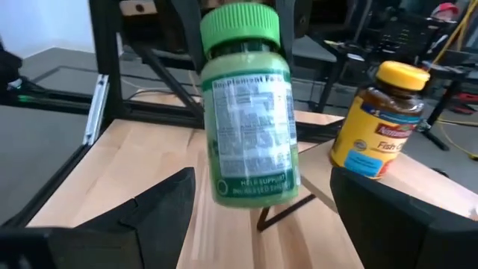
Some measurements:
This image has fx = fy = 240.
<question>how far is the cap at <240, 21> away from the gripper tips
(in cm)</question>
<answer>8</answer>
